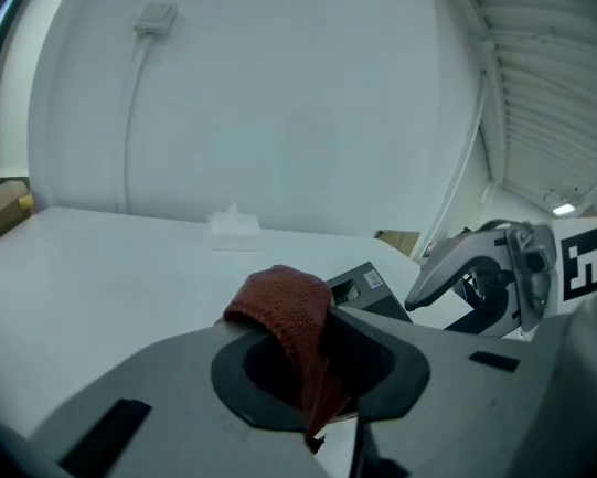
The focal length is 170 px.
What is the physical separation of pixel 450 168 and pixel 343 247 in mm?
1234

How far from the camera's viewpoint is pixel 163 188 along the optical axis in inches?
14.26

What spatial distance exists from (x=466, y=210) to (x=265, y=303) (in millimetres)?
3473

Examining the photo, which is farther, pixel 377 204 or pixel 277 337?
pixel 377 204

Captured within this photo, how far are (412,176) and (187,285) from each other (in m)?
1.016

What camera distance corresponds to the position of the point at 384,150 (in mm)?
578

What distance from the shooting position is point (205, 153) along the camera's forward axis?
1.200 feet

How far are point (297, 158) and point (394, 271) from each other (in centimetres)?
43.7

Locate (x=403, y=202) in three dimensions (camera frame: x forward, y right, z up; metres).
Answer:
(0.818, 0.589, 0.202)

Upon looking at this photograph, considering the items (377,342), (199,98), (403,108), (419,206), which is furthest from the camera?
(419,206)

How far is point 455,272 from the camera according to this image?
0.379 feet

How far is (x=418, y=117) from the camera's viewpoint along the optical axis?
54.9 cm

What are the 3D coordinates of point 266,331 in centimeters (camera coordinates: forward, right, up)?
(7.8, -1.6, -4.6)

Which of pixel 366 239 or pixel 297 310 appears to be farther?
pixel 366 239

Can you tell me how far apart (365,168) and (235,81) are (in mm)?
526

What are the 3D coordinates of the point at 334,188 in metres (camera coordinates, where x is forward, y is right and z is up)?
(0.581, 0.132, 0.186)

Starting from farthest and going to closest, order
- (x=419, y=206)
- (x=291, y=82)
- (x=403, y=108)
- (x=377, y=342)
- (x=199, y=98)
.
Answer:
(x=419, y=206), (x=403, y=108), (x=291, y=82), (x=199, y=98), (x=377, y=342)

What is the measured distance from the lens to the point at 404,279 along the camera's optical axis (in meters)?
0.395

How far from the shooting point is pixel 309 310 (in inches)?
3.50

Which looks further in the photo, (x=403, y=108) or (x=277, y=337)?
(x=403, y=108)

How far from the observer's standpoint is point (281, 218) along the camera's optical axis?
556 millimetres

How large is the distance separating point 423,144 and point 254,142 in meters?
0.840

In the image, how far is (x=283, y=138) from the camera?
0.420 metres
